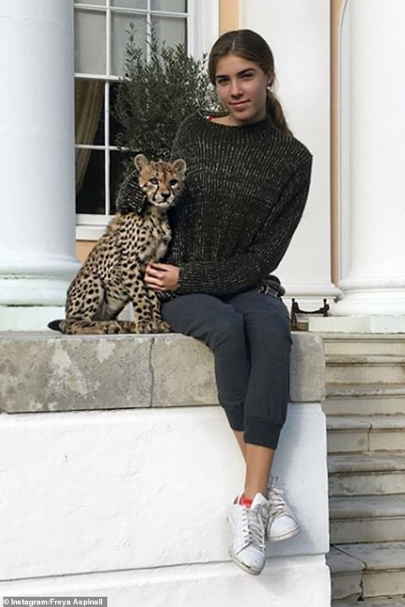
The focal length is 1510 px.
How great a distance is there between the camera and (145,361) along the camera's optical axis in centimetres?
553

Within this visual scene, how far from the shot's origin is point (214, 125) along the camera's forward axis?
6.13 metres

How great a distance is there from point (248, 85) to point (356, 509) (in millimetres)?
2691

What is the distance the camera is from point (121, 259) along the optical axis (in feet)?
19.2

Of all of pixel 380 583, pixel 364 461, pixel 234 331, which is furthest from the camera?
pixel 364 461

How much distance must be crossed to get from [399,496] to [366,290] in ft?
12.7

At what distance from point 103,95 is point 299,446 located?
30.5 ft

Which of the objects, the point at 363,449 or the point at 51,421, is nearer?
the point at 51,421

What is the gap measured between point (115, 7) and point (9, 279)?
258 inches

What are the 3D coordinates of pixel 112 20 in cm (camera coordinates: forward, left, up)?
(1470, 87, 276)

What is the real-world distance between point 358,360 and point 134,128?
13.3 ft

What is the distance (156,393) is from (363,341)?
5.57 metres

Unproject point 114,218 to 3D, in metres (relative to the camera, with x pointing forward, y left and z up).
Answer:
(6.13, 0.36, 0.34)

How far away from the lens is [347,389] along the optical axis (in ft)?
31.9

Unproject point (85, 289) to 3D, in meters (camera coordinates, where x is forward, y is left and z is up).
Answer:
(6.03, 0.47, 0.06)

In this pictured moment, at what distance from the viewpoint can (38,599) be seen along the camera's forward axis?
17.6 ft

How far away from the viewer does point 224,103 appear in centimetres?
601

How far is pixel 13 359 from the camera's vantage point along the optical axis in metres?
5.34

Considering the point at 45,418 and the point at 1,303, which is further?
the point at 1,303

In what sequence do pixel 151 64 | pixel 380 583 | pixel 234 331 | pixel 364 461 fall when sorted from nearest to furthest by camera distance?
1. pixel 234 331
2. pixel 380 583
3. pixel 364 461
4. pixel 151 64

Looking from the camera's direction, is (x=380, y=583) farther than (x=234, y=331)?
Yes

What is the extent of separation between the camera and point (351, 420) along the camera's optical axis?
359 inches

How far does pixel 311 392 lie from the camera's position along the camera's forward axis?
231 inches
